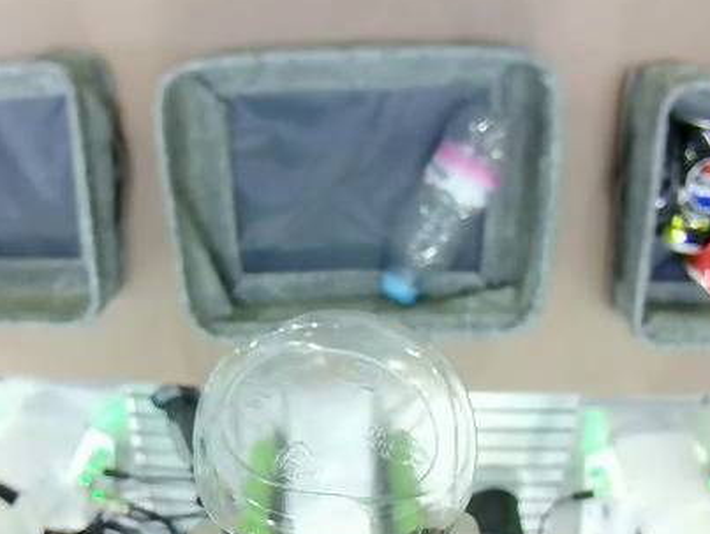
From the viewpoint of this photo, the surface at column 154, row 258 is 22.3 in away.
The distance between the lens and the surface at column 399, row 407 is 4.1 in.
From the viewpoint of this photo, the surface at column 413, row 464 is 3.9 in away.
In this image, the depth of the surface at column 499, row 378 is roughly 23.9 in.
